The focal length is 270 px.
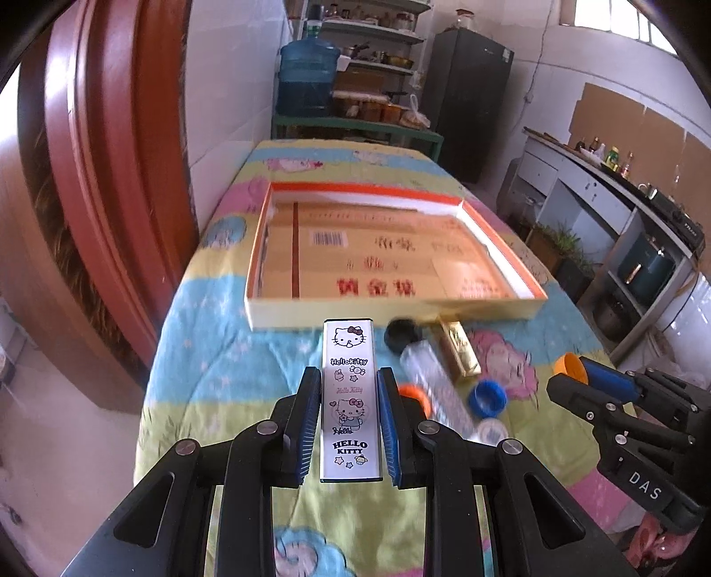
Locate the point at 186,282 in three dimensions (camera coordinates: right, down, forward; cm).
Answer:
(-16.2, -2.1, 23.5)

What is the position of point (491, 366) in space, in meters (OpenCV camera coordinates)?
(0.124, 0.056, 0.215)

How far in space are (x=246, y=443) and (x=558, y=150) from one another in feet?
5.36

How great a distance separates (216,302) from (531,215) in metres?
1.77

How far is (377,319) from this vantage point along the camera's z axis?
0.22 metres

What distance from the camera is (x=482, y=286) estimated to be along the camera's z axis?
11.45 inches

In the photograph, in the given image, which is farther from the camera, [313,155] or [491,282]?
[313,155]

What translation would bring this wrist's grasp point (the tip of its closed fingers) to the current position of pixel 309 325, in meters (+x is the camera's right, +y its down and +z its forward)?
(-0.032, -0.018, 0.082)

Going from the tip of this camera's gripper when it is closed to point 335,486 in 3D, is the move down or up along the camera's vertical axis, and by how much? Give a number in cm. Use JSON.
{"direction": "down", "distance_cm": 7.4}

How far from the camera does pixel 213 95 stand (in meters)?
0.28

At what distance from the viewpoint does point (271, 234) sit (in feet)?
0.96

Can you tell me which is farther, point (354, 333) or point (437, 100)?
point (437, 100)

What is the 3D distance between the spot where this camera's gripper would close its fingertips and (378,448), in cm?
4.0

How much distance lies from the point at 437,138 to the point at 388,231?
1.12m

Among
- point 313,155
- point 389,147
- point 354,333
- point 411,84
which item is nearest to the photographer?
point 354,333

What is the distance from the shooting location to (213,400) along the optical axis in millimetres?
162

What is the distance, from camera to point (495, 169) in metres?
2.04

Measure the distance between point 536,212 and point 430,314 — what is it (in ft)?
5.34

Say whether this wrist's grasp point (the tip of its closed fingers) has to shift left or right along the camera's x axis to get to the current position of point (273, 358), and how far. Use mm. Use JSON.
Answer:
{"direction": "left", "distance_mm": 57}

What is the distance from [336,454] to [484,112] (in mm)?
2616

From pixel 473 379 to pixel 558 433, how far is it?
10.4 centimetres

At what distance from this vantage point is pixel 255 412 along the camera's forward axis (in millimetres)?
162

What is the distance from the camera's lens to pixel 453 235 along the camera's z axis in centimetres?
35.9

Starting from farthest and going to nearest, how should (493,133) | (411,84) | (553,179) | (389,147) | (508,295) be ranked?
(493,133), (411,84), (553,179), (389,147), (508,295)

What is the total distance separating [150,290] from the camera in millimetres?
267

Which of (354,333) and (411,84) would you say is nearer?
(354,333)

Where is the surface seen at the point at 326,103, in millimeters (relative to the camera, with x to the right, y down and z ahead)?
(-110, -913, 1003)
